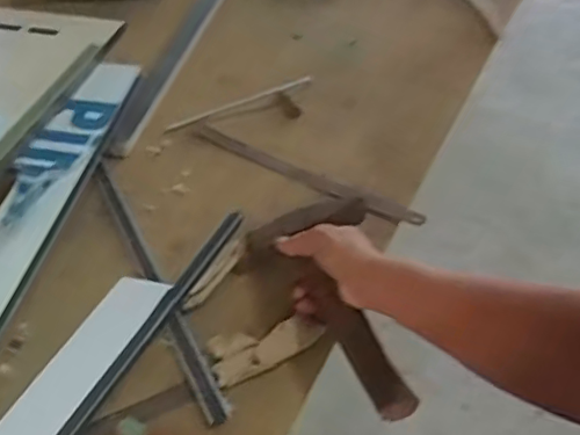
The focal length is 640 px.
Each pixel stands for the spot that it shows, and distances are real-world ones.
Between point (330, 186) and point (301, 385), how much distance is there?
0.282 meters

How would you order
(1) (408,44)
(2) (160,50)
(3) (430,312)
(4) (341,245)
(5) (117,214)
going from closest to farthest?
1. (3) (430,312)
2. (4) (341,245)
3. (5) (117,214)
4. (1) (408,44)
5. (2) (160,50)

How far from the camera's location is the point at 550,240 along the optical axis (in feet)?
5.468

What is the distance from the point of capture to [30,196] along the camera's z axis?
646 mm

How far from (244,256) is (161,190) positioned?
0.155 metres

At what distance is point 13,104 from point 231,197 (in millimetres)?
492

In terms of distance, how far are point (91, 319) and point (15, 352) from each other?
0.081 m

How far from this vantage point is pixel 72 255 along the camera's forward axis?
0.651 meters

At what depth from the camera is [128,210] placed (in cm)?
72.5

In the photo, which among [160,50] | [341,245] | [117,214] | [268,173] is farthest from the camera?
[160,50]

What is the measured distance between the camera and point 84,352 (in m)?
0.556

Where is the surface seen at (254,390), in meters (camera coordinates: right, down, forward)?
(-0.032, 0.152, 0.560)

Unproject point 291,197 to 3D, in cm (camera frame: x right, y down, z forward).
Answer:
(-0.2, -2.1, 77.3)

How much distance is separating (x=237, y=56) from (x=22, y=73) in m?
0.347

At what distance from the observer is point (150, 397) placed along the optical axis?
54.7cm

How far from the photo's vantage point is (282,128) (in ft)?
2.895

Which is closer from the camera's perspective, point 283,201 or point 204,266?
point 204,266

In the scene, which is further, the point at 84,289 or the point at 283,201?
the point at 283,201

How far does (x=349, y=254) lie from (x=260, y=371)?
129 mm

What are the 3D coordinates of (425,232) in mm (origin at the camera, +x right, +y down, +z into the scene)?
(300, 41, 1586)

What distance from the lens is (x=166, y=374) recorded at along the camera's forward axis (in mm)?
565

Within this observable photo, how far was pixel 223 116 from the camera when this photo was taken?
2.820ft

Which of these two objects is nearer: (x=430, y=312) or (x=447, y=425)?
(x=430, y=312)
